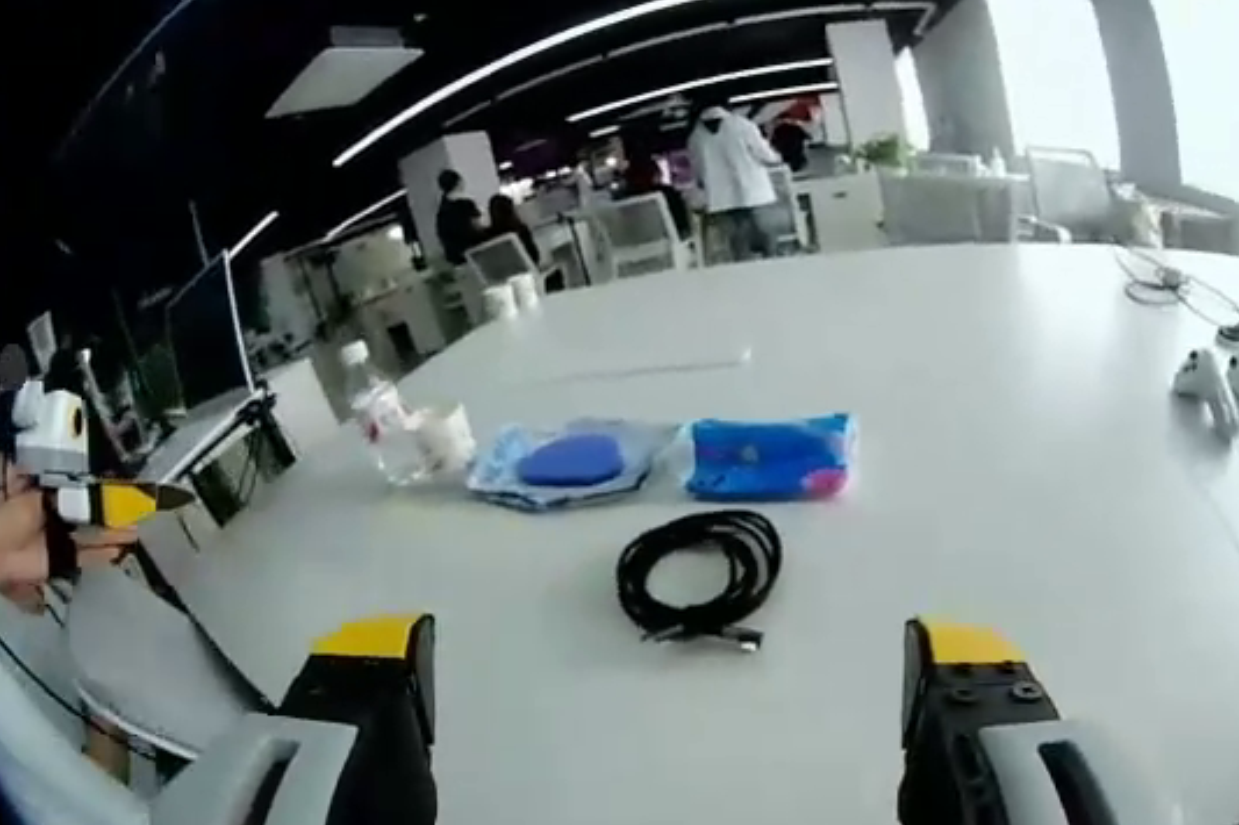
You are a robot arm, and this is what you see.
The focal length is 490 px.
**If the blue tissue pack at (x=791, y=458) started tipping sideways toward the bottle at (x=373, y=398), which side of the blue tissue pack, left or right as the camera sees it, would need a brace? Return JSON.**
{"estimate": "left"}

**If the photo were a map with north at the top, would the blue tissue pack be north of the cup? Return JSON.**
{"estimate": "no"}

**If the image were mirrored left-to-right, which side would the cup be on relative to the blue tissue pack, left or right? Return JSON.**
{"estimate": "right"}

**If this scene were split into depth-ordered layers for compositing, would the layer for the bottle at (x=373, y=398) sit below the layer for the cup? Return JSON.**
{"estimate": "no"}

